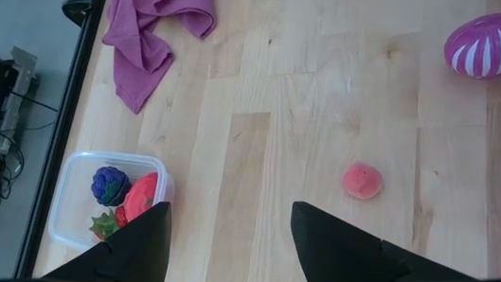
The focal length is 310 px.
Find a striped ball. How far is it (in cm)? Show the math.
Location: (475, 44)
Edge pixels: (475, 20), (475, 77)
Size in the image = 77 - 20 = 57 px
Physical size ≈ 4.3 cm
Depth = focal length · physical size / size in the image = 310 · 4.3 / 57 = 23.4 cm
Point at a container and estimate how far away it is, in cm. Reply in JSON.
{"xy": [74, 209], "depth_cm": 42.1}
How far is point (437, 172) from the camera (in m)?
0.258
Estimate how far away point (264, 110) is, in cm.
35.2
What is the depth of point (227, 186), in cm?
35.1
